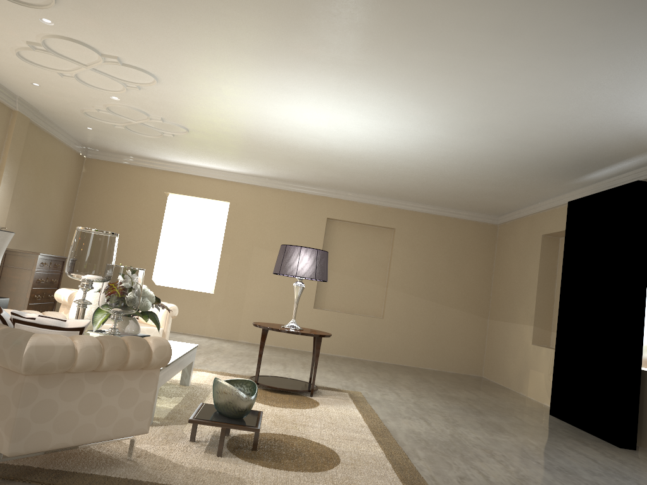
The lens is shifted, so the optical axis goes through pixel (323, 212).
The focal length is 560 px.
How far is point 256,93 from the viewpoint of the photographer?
461 centimetres

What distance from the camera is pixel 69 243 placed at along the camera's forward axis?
26.1 feet

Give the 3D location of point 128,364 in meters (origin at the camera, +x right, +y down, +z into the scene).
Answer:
(-0.75, 0.58, 2.14)

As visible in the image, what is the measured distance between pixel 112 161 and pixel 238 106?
3845 mm

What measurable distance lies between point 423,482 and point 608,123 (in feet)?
9.51

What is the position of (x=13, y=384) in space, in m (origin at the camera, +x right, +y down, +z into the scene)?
(-1.03, 0.57, 1.86)

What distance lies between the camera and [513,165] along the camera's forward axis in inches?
220

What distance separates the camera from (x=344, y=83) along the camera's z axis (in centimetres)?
412

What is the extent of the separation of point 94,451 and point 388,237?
6.34 metres

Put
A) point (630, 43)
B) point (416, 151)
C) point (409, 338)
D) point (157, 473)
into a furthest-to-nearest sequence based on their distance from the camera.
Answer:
point (409, 338), point (416, 151), point (630, 43), point (157, 473)

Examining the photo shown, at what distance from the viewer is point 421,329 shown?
8115 millimetres

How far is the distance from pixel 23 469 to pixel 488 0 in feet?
9.43

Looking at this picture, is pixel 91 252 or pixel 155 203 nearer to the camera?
pixel 91 252

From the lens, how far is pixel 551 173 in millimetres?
5663

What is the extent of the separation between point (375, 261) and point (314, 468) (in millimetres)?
5792

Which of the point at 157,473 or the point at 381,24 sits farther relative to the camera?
the point at 381,24

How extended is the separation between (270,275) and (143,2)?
17.1 feet

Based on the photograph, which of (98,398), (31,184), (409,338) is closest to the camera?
(98,398)

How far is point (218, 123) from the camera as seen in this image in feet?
18.7

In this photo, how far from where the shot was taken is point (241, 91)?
463 cm

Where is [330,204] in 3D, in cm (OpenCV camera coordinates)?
(10, -12, 827)

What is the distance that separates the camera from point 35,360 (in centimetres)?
181

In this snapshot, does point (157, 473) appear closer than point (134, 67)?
Yes
